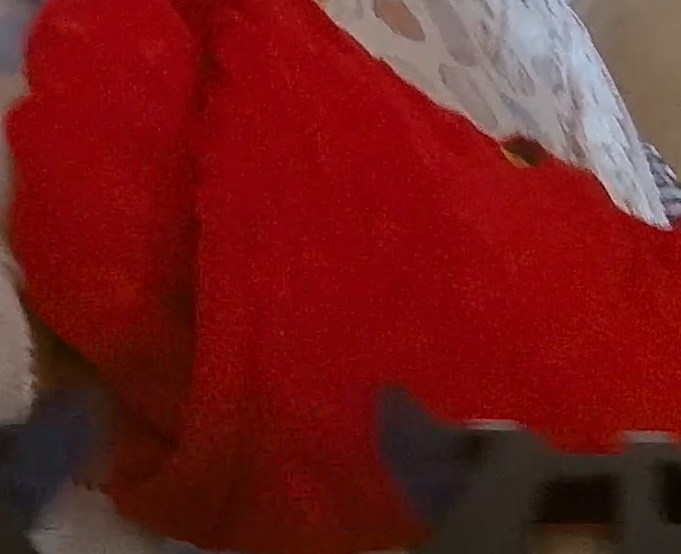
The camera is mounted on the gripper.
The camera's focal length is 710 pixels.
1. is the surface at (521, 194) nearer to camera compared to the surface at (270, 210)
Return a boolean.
false
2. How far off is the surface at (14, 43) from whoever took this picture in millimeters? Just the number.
240
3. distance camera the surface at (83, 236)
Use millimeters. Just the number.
191
